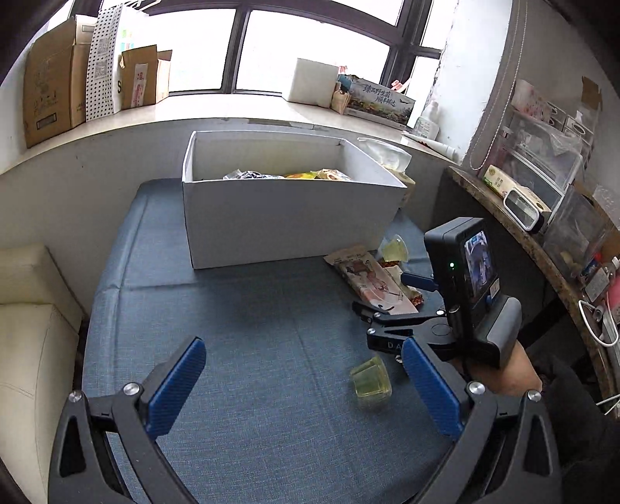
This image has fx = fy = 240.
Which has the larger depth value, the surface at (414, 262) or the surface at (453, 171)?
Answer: surface at (453, 171)
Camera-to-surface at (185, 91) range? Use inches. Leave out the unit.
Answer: 26.0
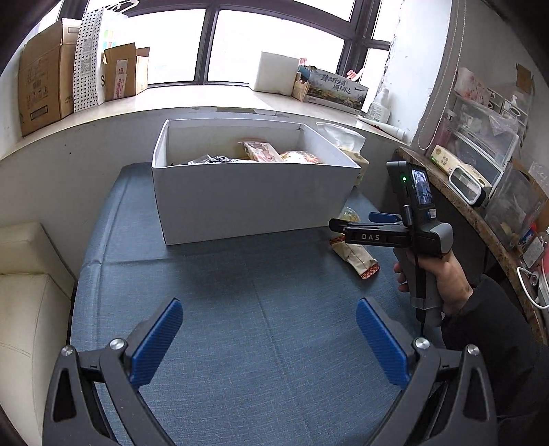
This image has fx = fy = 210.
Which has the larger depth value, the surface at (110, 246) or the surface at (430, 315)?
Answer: surface at (110, 246)
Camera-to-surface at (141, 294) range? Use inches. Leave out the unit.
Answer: 8.3
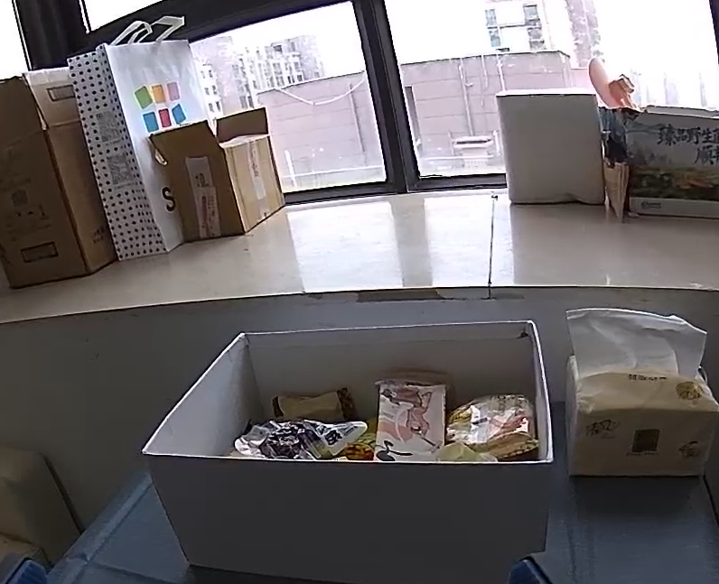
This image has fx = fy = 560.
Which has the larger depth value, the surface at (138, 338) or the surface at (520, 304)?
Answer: surface at (138, 338)
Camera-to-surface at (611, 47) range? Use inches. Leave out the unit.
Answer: 36.7
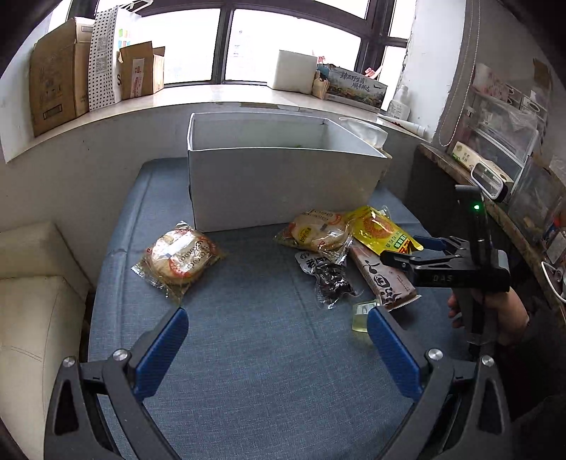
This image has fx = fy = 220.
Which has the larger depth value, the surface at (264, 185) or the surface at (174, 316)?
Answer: surface at (264, 185)
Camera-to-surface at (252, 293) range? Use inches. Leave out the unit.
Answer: 9.3
